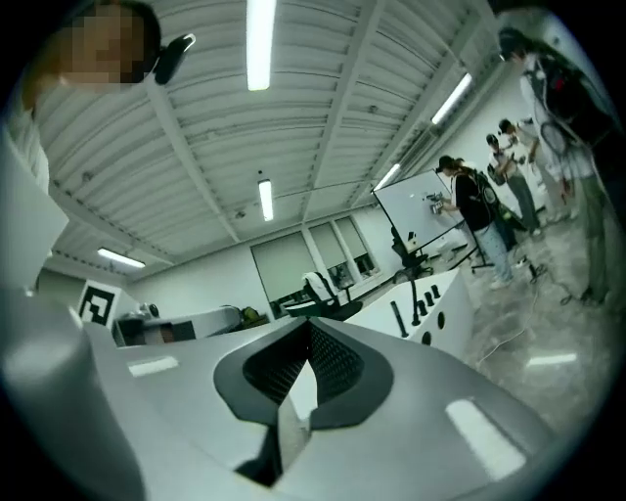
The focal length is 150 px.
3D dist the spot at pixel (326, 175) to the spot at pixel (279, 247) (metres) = 2.26
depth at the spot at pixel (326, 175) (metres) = 2.93
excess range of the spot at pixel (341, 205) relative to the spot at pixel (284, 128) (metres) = 2.97
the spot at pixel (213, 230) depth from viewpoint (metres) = 2.98
